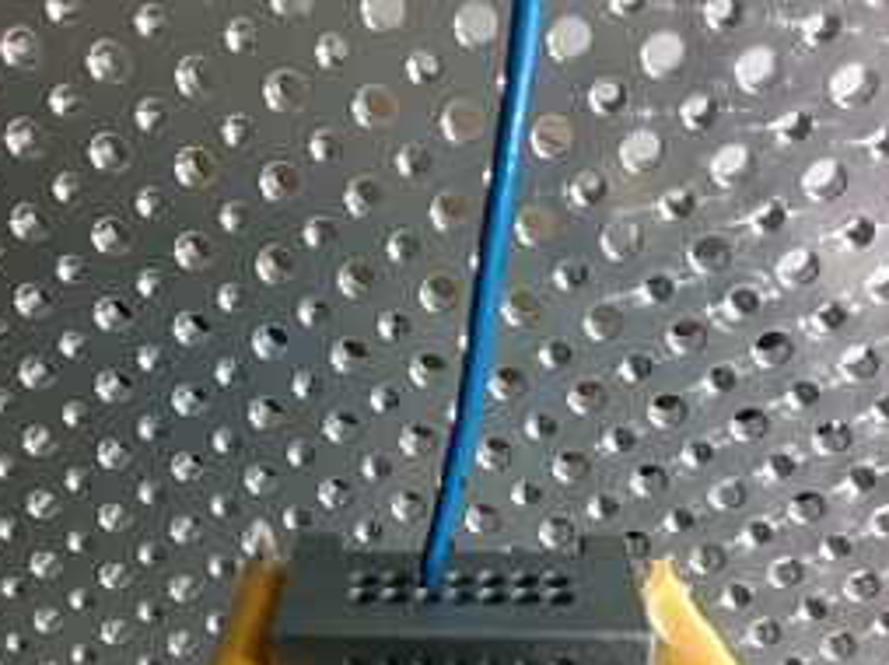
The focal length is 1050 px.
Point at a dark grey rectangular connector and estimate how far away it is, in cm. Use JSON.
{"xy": [516, 638], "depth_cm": 11.3}
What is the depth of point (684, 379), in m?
0.256
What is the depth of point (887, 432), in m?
0.257
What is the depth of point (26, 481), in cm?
29.0
